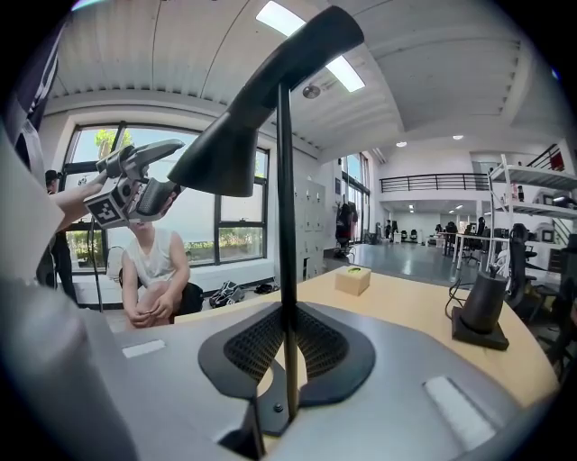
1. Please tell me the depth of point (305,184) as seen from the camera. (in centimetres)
Around 220.2 cm
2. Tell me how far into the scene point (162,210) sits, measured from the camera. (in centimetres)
Around 18.9 cm
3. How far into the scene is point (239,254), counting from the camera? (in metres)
Around 2.381 m
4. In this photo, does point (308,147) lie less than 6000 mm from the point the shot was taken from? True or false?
True
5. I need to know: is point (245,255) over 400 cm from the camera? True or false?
False
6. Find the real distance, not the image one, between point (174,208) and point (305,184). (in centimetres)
Around 207.3 cm
